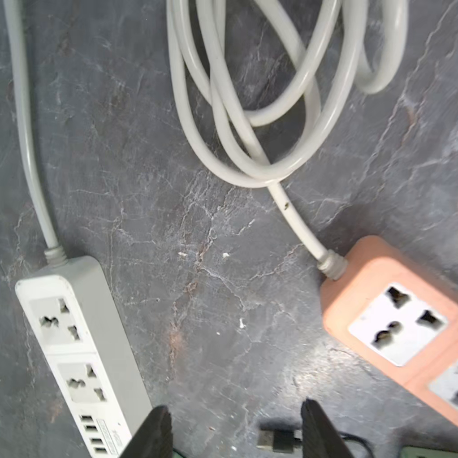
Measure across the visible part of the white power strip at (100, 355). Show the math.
Physical size ~ 6.0 cm
Opposite edges: (54, 376), (128, 343)
Size in pixels = sqrt((128 - 54)**2 + (376 - 343)**2) = 81 px
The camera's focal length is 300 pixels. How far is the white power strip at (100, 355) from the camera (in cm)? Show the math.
Distance from the camera = focal length * physical size / size in pixels = 300 * 6.0 / 81 = 22.2 cm
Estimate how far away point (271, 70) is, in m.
0.153
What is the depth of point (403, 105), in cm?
14.6
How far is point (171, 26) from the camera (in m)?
0.145
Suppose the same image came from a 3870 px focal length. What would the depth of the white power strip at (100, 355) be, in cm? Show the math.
Distance from the camera = focal length * physical size / size in pixels = 3870 * 6.0 / 81 = 286.7 cm
